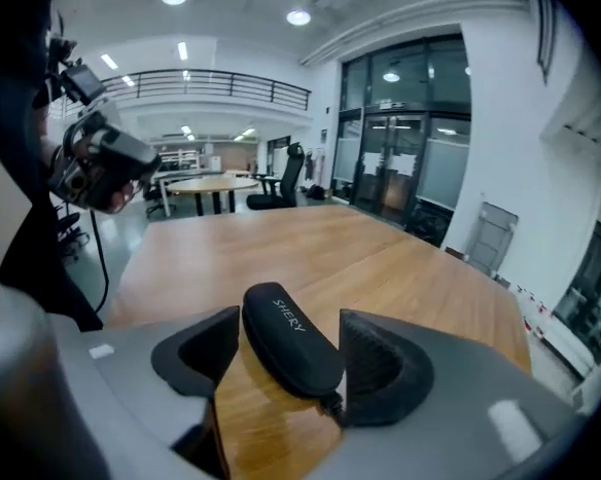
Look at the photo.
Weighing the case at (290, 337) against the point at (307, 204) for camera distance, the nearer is the case at (290, 337).
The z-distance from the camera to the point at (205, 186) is 1.21 metres.
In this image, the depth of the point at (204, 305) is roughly 0.21 metres.
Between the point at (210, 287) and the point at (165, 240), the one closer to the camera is the point at (210, 287).
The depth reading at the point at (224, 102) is 2.77 metres.
